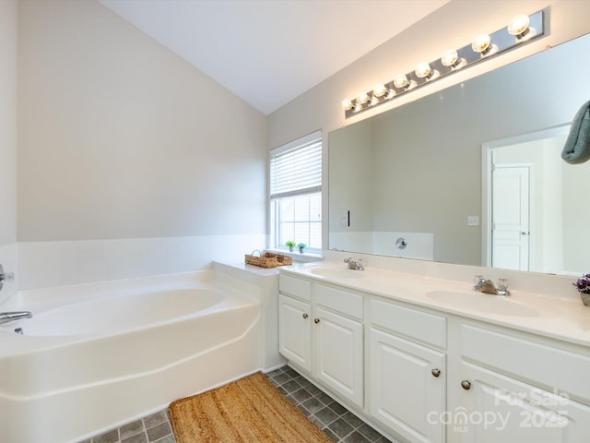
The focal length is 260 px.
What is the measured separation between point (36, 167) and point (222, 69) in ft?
5.93

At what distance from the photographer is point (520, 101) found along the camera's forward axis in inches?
52.6

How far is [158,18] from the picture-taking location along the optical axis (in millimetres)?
2254

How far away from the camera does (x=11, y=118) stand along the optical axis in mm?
1891

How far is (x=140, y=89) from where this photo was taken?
2.45m

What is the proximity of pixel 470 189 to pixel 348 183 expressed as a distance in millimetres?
961

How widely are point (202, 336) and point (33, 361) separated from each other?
2.73 ft

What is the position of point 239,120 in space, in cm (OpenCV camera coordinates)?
(-64, -116, 303)

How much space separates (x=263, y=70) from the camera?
2525 millimetres

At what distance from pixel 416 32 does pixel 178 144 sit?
2.22 metres

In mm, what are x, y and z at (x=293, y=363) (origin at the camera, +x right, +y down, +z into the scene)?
(-11, 1082, 2012)

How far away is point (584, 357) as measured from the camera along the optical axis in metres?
0.79

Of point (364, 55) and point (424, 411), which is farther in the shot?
point (364, 55)

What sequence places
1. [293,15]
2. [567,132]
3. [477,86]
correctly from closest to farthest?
[567,132]
[477,86]
[293,15]

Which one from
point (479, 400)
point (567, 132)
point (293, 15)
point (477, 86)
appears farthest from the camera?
point (293, 15)

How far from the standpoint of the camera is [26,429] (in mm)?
1265

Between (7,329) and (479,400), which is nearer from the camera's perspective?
(479,400)

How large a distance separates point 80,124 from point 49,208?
73cm

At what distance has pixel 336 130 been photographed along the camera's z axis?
231 centimetres

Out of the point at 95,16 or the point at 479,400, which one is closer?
the point at 479,400

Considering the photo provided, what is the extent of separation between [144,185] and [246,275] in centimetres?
129

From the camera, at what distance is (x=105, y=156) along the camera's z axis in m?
2.29

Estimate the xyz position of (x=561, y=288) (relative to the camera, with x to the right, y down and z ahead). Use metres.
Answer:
(1.20, 0.30, 1.18)
